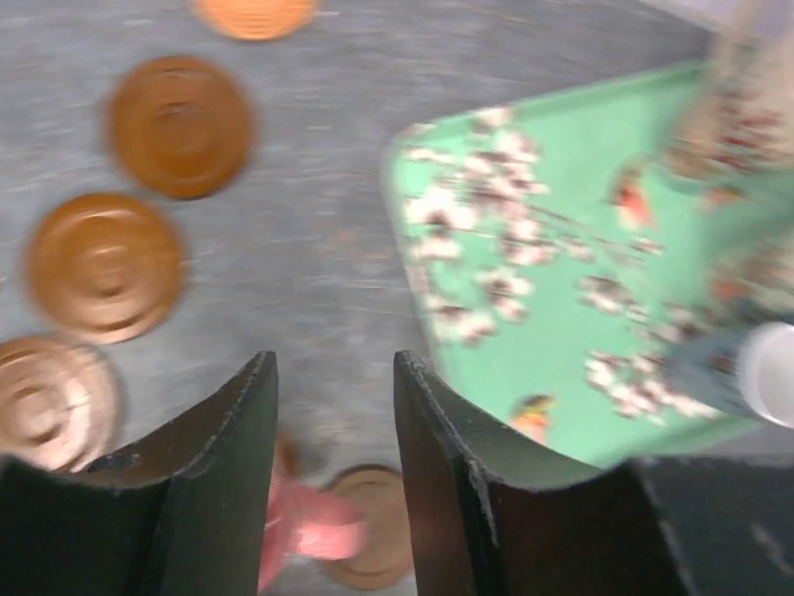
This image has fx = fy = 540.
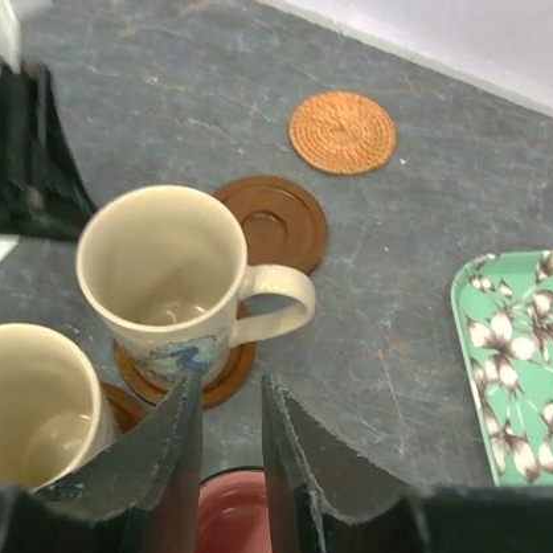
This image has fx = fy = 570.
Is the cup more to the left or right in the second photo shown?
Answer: left
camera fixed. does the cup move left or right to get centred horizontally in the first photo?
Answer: left
